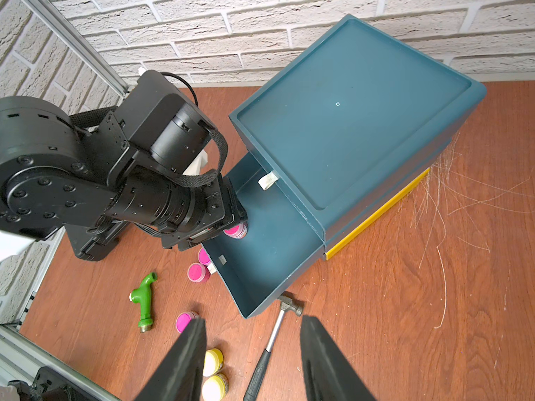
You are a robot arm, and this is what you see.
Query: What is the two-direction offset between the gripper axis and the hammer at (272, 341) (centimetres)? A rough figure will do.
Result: Go 3 cm to the right and 29 cm down.
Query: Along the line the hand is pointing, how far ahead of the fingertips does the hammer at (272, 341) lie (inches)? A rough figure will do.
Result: Approximately 8 in.
